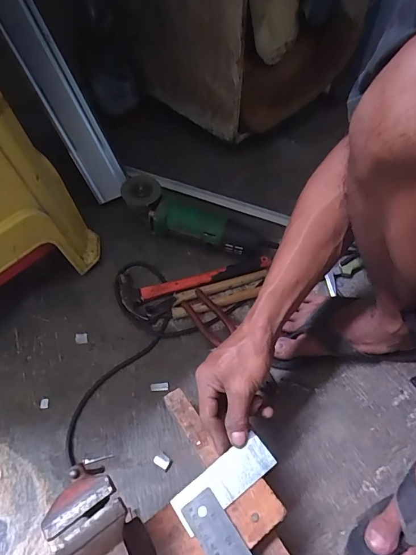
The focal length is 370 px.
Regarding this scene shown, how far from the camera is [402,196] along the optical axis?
291 mm

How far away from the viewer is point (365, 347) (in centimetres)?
54.7

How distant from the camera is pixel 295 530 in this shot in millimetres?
462

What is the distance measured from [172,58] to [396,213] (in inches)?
34.79

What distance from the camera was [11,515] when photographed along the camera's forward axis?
463 millimetres

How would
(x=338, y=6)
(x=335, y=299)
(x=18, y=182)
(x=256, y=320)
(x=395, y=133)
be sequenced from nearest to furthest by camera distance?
(x=395, y=133), (x=256, y=320), (x=18, y=182), (x=335, y=299), (x=338, y=6)

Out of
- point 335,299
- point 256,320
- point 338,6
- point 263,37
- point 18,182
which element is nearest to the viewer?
point 256,320

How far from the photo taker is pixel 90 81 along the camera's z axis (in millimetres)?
790

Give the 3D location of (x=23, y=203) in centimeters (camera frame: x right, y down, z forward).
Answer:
(-24.6, -9.9, 49.4)

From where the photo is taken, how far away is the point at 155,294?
621 millimetres

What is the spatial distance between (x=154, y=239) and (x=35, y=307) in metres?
0.245

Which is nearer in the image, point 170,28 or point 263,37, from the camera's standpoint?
point 263,37

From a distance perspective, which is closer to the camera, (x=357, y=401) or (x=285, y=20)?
(x=357, y=401)

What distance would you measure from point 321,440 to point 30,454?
15.78 inches

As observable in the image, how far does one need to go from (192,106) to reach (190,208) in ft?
0.759

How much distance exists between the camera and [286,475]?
495 millimetres

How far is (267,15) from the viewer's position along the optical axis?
2.407ft

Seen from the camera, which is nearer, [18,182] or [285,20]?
[18,182]

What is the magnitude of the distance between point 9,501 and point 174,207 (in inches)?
20.32

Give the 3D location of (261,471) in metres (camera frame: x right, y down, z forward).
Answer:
(0.057, 0.208, 0.398)

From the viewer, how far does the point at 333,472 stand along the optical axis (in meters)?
0.498

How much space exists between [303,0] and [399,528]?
1.009 meters

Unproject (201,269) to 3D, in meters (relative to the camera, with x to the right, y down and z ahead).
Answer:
(-0.012, -0.015, 0.669)
